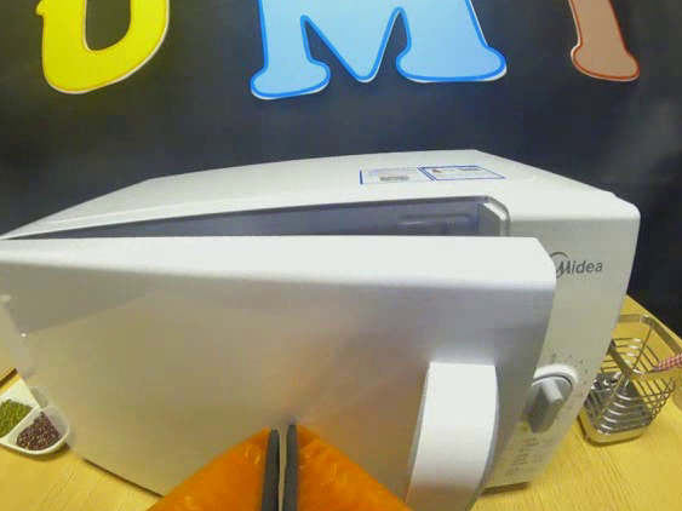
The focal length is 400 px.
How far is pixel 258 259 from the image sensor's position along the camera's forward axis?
0.116 metres

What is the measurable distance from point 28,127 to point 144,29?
0.284 m

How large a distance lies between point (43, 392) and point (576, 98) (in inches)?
27.45

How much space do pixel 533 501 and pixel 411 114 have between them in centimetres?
50.3

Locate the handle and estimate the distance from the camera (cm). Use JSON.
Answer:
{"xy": [454, 436], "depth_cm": 9.7}

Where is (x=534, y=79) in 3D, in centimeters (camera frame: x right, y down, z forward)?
(27.2, -27.6, 44.7)

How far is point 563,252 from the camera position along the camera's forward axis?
0.143 meters

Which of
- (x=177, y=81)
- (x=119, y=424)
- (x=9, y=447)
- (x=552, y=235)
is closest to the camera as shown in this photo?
(x=552, y=235)

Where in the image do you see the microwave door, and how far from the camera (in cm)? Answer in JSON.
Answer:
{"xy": [257, 357], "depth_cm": 12.6}

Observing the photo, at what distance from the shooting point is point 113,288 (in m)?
0.131

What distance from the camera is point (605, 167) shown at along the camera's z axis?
47.2 centimetres

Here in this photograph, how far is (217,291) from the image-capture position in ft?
0.390

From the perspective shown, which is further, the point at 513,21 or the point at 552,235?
the point at 513,21

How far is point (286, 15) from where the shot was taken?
451mm

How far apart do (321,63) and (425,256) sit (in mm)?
475

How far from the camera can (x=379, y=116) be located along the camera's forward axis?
1.634 feet

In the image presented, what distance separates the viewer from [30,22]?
42.8cm

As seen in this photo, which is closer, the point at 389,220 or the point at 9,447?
the point at 389,220

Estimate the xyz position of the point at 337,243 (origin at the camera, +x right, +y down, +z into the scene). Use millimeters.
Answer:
(-1, -4, 121)
